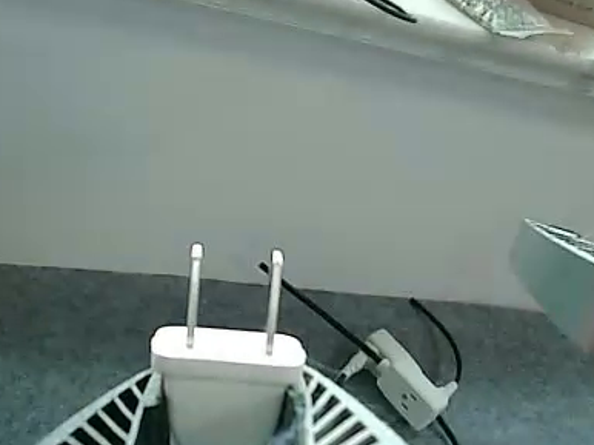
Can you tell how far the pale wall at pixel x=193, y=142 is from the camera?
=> I'd estimate 501 mm.
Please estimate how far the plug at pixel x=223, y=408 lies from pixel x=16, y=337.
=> Looks like 398 mm.
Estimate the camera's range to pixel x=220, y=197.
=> Depth: 544 mm.
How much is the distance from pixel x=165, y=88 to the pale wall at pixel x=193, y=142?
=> The distance is about 49 mm.
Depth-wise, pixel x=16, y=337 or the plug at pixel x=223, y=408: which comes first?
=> It looks like the plug at pixel x=223, y=408 is nearer.
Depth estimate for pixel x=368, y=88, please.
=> Roughly 511 mm from the viewpoint.
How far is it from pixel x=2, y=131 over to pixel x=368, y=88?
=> Approximately 254 mm.
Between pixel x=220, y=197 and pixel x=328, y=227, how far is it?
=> approx 105 mm
